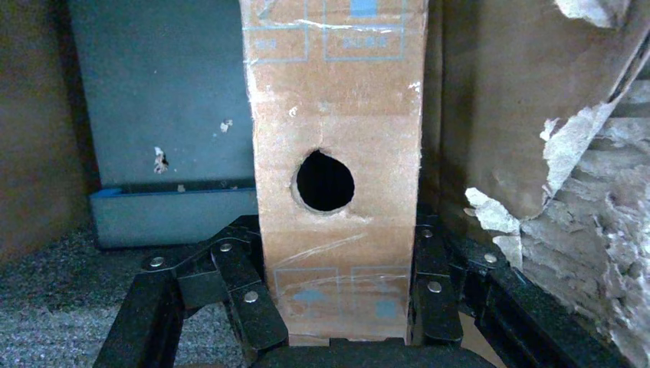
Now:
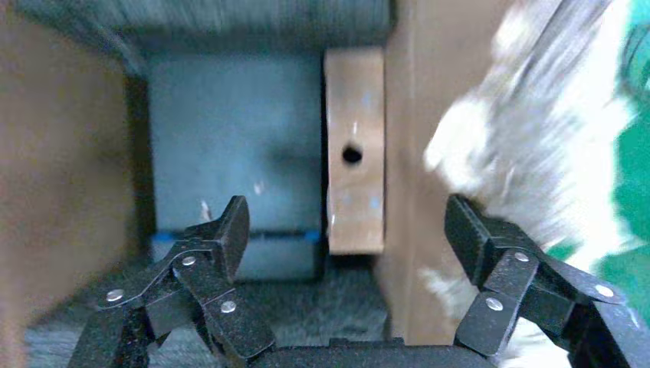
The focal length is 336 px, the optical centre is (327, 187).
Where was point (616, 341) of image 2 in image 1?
on the gripper
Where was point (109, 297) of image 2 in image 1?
on the gripper
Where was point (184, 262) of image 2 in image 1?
on the gripper
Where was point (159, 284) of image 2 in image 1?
on the gripper
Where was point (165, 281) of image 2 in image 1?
on the gripper
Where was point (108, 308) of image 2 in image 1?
on the gripper
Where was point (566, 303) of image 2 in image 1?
on the gripper
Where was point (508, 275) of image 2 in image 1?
on the gripper
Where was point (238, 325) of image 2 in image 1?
on the gripper
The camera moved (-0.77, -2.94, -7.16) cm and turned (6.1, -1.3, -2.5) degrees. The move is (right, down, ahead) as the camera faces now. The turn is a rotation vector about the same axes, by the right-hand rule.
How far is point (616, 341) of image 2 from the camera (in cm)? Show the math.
Match in image 1: it moves with the camera, so can't triangulate
Depth by eye ≈ 7.7 cm
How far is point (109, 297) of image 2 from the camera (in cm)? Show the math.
Match in image 1: it moves with the camera, so can't triangulate
Depth by eye ≈ 9.0 cm
